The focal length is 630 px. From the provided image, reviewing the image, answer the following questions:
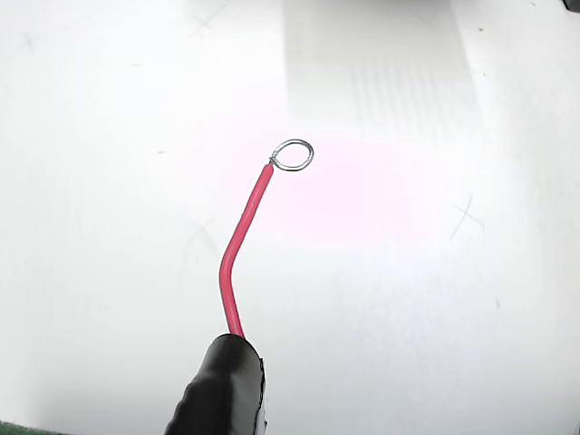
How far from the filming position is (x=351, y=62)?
294mm

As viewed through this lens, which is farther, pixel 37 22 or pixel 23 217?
pixel 37 22

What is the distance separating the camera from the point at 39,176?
10.70 inches

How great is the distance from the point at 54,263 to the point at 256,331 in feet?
0.312

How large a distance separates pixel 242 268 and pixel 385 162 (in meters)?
0.077

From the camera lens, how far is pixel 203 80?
0.292 metres

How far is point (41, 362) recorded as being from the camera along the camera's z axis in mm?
232

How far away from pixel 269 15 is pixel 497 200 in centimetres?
15.0

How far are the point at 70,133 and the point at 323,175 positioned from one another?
125 mm

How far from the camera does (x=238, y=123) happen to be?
0.919 feet

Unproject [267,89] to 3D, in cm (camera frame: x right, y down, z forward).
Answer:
(-1.8, -6.1, 28.8)

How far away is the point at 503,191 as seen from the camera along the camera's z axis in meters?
0.260

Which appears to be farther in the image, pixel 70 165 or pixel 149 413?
pixel 70 165

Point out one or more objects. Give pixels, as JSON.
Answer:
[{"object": "ring terminal", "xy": [294, 156]}, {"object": "red wire", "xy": [230, 255]}, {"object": "black sleeve", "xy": [222, 389]}]

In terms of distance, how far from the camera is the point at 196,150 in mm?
275

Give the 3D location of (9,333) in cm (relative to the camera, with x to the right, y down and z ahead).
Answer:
(-12.9, 5.0, 23.8)

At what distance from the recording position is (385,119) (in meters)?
0.278

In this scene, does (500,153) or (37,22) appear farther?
(37,22)
